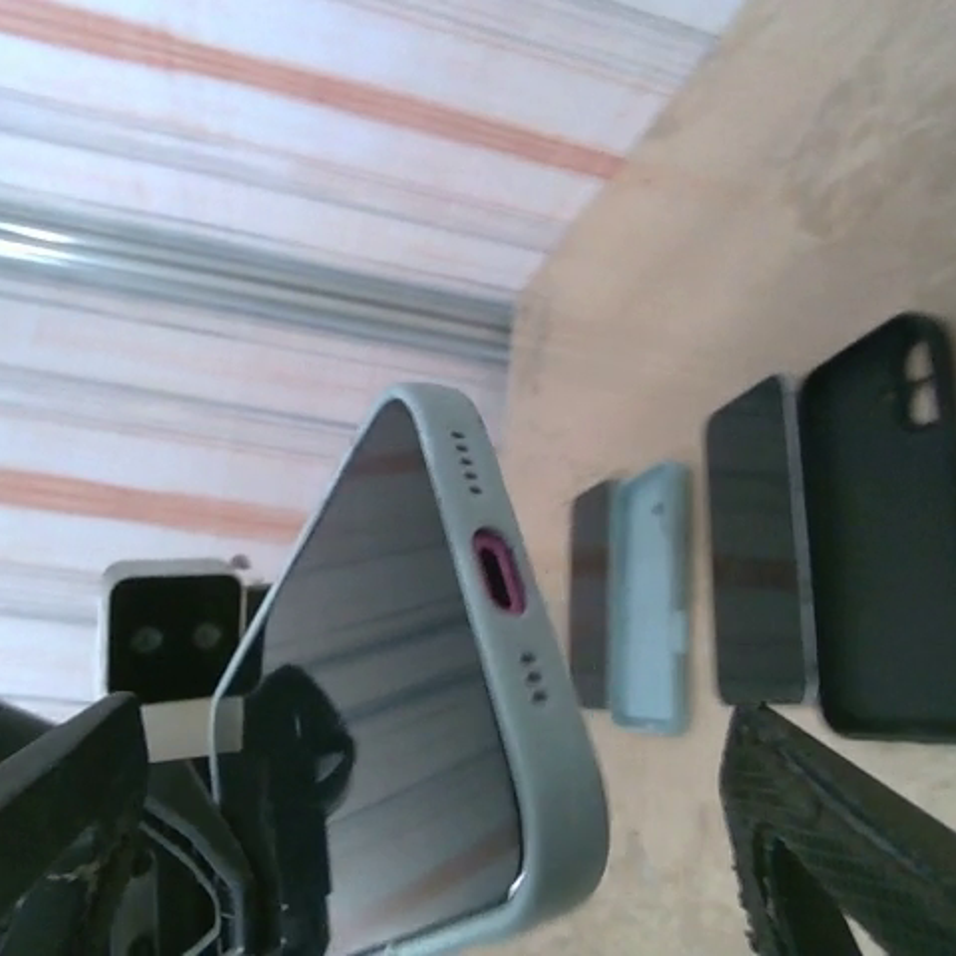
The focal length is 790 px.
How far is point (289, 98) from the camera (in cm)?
58.6
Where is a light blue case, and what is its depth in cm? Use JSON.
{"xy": [648, 592], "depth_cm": 45.4}
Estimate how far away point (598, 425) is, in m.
0.572
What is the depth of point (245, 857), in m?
0.180
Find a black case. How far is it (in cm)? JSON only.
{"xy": [909, 662], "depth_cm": 26.8}
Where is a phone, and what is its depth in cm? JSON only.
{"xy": [459, 801], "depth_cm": 9.5}
